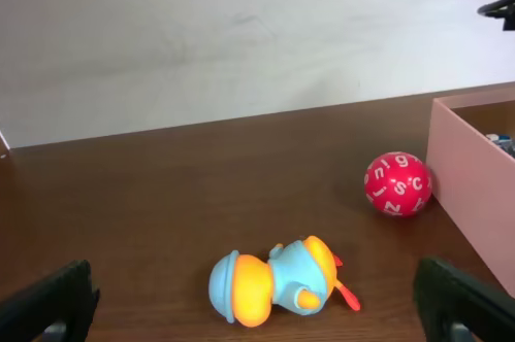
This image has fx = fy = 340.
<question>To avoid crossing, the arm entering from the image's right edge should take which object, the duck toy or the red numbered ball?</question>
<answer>the red numbered ball</answer>
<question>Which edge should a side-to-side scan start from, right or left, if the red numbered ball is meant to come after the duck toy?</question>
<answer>left</answer>
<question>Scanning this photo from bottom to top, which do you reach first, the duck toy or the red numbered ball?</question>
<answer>the duck toy</answer>
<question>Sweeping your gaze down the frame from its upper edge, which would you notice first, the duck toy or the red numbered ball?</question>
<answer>the red numbered ball</answer>
